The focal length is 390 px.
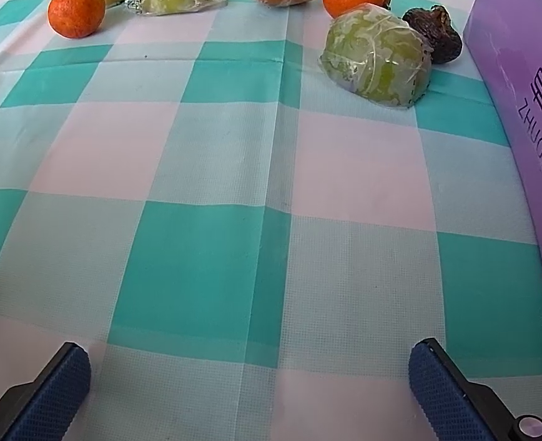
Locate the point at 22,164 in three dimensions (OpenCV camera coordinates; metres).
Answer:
(-0.116, -0.028, 0.152)

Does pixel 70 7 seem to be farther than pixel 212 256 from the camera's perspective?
Yes

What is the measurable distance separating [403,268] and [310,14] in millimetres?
178

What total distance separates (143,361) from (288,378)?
4.5cm

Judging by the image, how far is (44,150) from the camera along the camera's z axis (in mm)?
157

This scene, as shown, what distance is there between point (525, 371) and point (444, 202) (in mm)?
75

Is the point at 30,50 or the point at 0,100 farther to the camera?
the point at 30,50

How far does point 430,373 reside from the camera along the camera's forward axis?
9.6 centimetres

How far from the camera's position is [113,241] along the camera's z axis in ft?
0.434

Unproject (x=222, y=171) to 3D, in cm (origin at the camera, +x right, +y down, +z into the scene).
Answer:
(-1.9, -2.0, 15.1)

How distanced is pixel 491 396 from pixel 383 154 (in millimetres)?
110

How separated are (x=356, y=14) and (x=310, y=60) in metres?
0.037

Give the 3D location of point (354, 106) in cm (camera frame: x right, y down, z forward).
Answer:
(4.0, -5.5, 17.6)

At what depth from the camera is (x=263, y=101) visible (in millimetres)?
174

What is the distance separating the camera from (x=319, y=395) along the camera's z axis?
107 mm

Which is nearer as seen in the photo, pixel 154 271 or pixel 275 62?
pixel 154 271

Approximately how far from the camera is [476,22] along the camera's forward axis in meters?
0.202

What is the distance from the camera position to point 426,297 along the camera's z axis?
4.93 inches

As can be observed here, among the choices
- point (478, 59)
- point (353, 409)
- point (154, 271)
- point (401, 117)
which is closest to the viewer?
point (353, 409)

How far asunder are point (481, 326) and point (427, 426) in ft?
0.137

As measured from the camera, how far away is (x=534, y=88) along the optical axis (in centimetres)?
13.3

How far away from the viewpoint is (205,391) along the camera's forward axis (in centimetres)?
10.6

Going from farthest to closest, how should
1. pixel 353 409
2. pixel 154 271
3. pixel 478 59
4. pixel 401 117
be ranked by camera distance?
pixel 478 59, pixel 401 117, pixel 154 271, pixel 353 409
